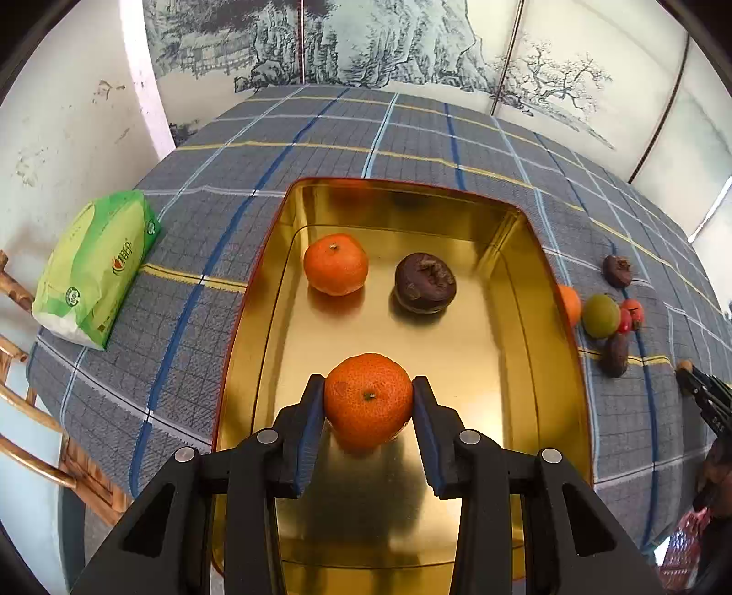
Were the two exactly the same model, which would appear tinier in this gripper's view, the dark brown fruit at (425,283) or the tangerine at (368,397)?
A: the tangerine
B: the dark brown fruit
B: the dark brown fruit
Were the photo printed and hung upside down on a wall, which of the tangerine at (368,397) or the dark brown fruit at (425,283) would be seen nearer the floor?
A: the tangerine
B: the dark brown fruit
B: the dark brown fruit
